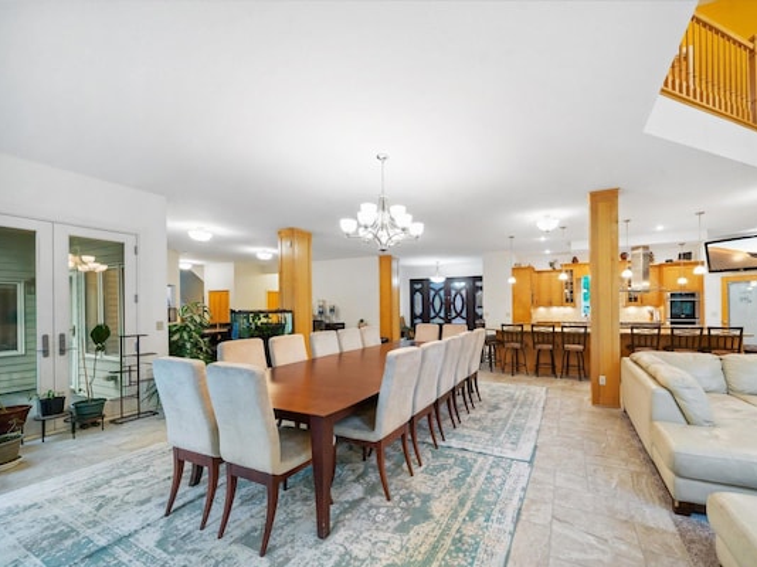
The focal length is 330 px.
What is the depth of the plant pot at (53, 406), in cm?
315.2
